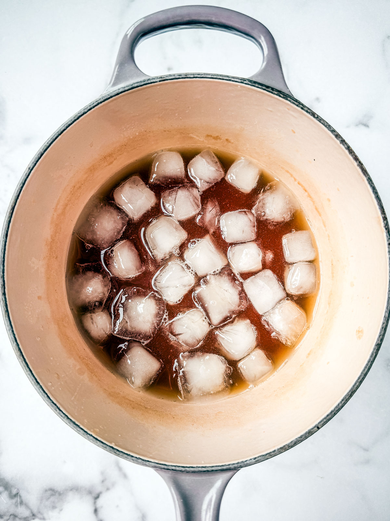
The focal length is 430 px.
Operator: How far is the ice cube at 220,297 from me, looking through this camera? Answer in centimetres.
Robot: 26.9 centimeters
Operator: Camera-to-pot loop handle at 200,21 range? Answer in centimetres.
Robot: 21.4 centimeters
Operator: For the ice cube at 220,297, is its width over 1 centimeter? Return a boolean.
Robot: true
